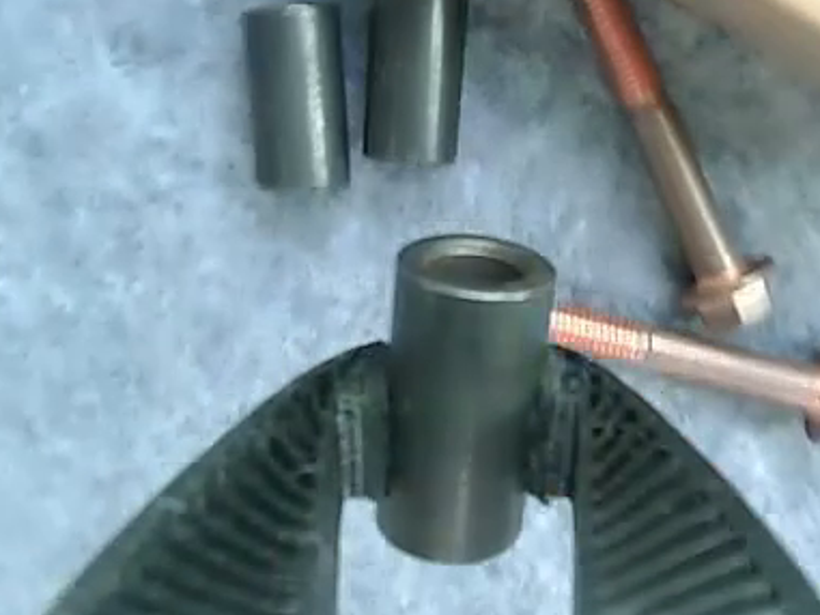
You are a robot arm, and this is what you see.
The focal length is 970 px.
**Question:** When painting this scene from back to front, would the dark round metal sleeve at x=472, y=295 be painted after the bolt at x=730, y=295?
[A] yes
[B] no
**Answer:** [A] yes

**Question:** To tow the bolt at x=730, y=295 farther from the dark round metal sleeve at x=472, y=295, which way should the robot drag it, left or right?
[A] left
[B] right
**Answer:** [B] right

**Question:** Would a person facing the camera see the dark round metal sleeve at x=472, y=295 to the left of the bolt at x=730, y=295?
[A] no
[B] yes
**Answer:** [A] no

**Question:** Does the dark cylindrical metal sleeve at x=295, y=74 fail to be nearer the camera than the dark round metal sleeve at x=472, y=295?
[A] yes
[B] no
**Answer:** [A] yes

